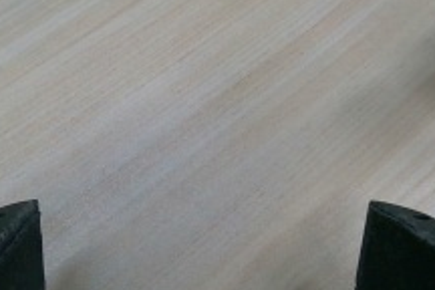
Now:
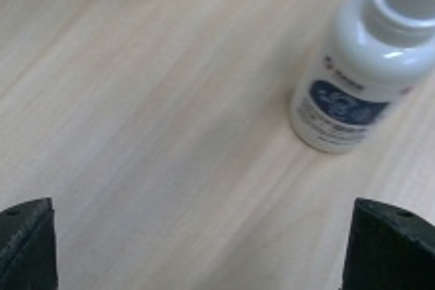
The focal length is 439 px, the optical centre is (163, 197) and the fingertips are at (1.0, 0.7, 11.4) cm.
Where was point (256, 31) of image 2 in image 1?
[421, 3]
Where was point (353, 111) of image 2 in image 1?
out of view
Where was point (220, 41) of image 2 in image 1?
[375, 7]
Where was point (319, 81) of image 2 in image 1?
out of view
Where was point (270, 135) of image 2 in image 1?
[428, 117]
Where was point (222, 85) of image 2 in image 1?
[375, 51]
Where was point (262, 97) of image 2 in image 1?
[423, 72]
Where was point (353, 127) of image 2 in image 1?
out of view
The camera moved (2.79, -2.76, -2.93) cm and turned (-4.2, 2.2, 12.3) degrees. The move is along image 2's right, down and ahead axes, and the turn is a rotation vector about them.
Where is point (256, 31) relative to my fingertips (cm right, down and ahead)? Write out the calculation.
Same point in image 1: (421, 3)
Lens distortion: small
Corrected for the turn = (421, 3) rotated by (4.2, -2.2, -12.3) degrees = (358, -83)
Parallax in y = -83 - 31 = -114 px
Pixels from centre = -83 - 197 = -280 px
Depth = (focal length · move down - pixels from centre · move ahead) / parallax = (439 · (-2.76) - (-280) · (-2.93)) / (-114) = (-1211.64 - 820.4) / (-114) = -2032.04 / (-114) = 17.8 cm
Right of the camera = (x - centre x) · depth / focal length = (256 - 163) · 17.8 / 439 = 3.8 cm
Down from the camera = (y - centre y) · depth / focal length = (31 - 197) · 17.8 / 439 = -6.7 cm
From the fingertips = (right, down, depth) - fingertips = (3.8, -6.7, 17.8) - (1.0, 0.7, 11.4) = (2.8, -7.4, 6.4) cm
Between the fingers? no
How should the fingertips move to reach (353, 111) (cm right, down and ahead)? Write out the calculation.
Same point in image 1: out of view, so can't triangulate
Depth ≈ 13.1 cm
Right of the camera = (x - centre x) · depth / focal length = (353 - 163) · 13.1 / 439 = 5.7 cm
Down from the camera = (y - centre y) · depth / focal length = (111 - 197) · 13.1 / 439 = -2.6 cm
From the fingertips = (right, down, depth) - fingertips = (5.7, -2.6, 13.1) - (1.0, 0.7, 11.4) = (4.7, -3.3, 1.7) cm
Between the fingers? no
